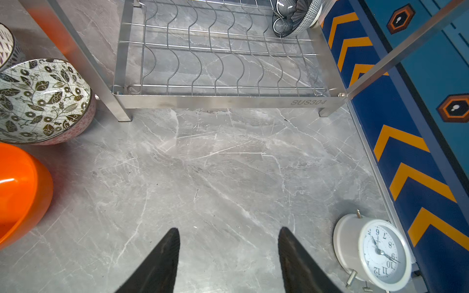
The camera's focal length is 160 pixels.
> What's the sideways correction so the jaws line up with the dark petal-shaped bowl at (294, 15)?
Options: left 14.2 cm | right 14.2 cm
right 14.2 cm
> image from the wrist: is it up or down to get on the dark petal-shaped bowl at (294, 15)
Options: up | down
up
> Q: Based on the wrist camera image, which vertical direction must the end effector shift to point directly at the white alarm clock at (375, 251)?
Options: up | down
down
